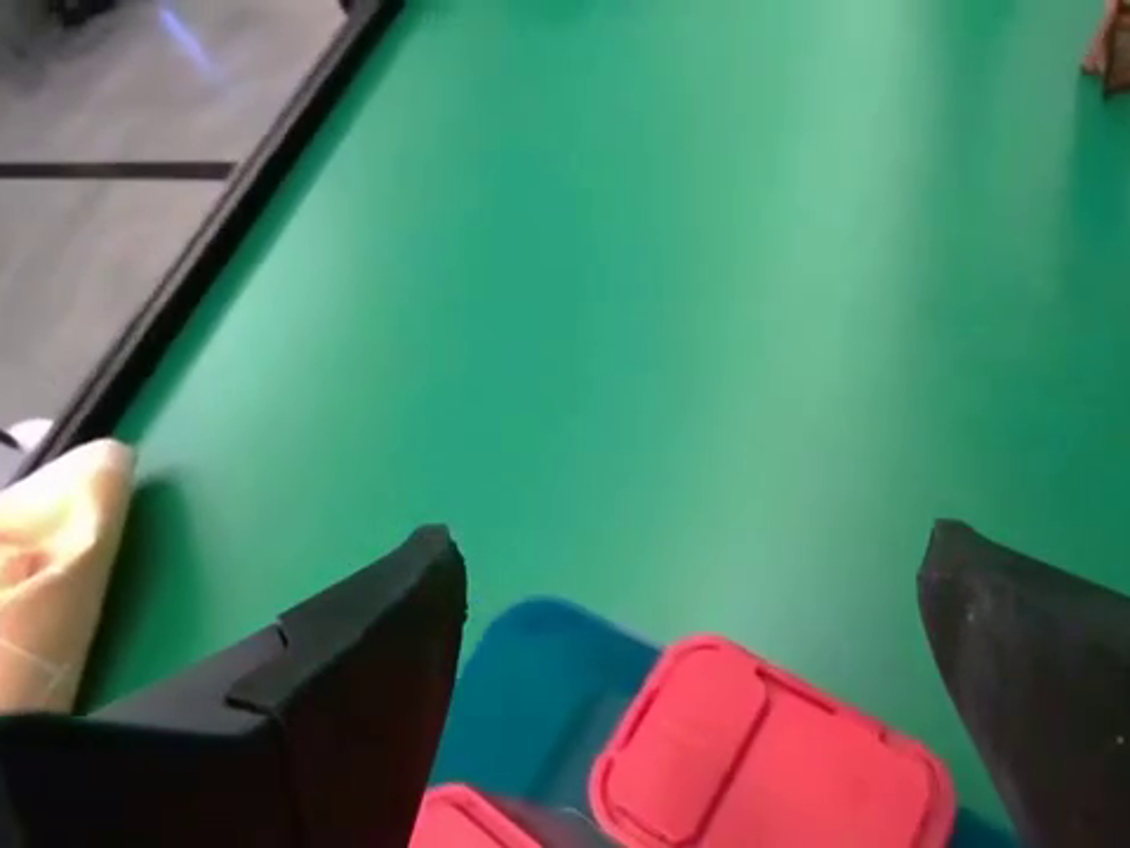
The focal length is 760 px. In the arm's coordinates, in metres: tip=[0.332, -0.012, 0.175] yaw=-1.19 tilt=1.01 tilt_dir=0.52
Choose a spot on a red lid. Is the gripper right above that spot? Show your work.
Red lid: at (747, 764)
Where the gripper would land: (740, 704)
Gap right in the picture ≈ 0.001 m
Gap up in the picture ≈ -0.012 m
Picture right, in the arm's axes = (cos(yaw), sin(yaw)) = (cos(-1.19), sin(-1.19)) = (0.372, -0.928)
Picture up, in the arm's axes = (-sin(yaw), cos(yaw)) = (0.928, 0.372)
Move = gap right * picture right + gap up * picture up = 0.001 * (0.372, -0.928) + (-0.012) * (0.928, 0.372) = (-0.011, -0.005) m
New position = tip + move = (0.332, -0.012) + (-0.011, -0.005) = (0.321, -0.017) m
Length of the move = sqrt((-0.011)^2 + (-0.005)^2) = 0.012 m
Lined up (within 0.02 m)? 0.012 < 0.02, so yes
